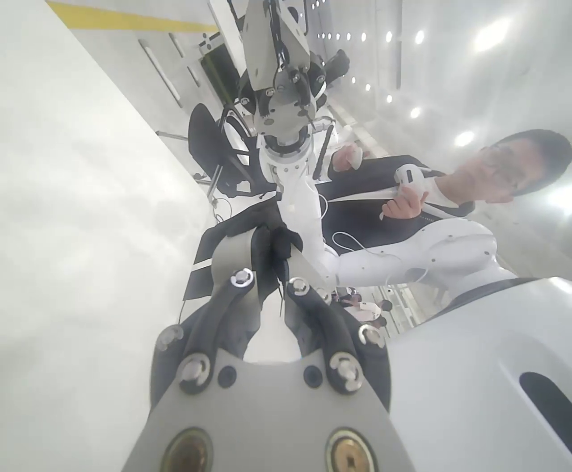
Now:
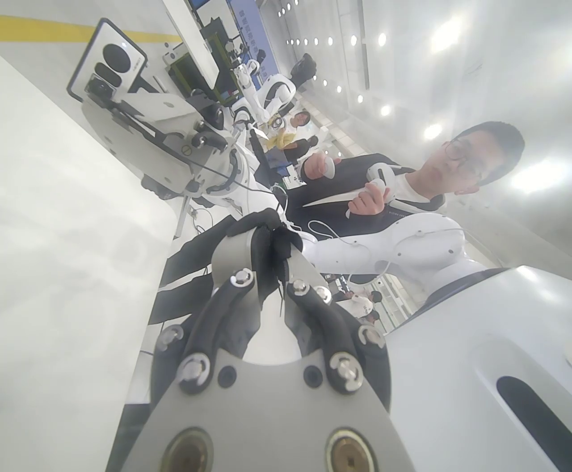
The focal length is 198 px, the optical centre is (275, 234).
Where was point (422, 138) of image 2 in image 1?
[452, 145]
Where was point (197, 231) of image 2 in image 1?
[216, 220]
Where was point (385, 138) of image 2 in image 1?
[411, 142]
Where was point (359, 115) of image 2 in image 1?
[387, 116]
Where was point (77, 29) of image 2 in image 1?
[122, 17]
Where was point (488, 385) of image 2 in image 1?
[511, 379]
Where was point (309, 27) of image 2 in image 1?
[343, 21]
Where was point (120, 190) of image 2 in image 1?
[166, 174]
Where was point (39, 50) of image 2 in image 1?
[89, 37]
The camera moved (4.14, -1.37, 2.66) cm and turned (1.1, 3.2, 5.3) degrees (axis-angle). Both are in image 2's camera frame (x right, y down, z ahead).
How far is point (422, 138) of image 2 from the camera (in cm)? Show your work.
Match in image 1: (452, 145)
Lens distortion: small
With the camera's turn undone = (452, 145) rotated by (-1.1, -3.2, -5.3) degrees = (423, 139)
Disparity in x = 423 − 422 = 1 px, too small to triangulate
Depth by eye ≈ 430.0 cm
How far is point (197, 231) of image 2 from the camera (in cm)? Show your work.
Match in image 1: (216, 220)
Lens distortion: small
With the camera's turn undone = (216, 220) rotated by (-1.1, -3.2, -5.3) degrees = (203, 230)
Disparity in x = 203 − 197 = 6 px, too small to triangulate
Depth by eye ≈ 184.2 cm
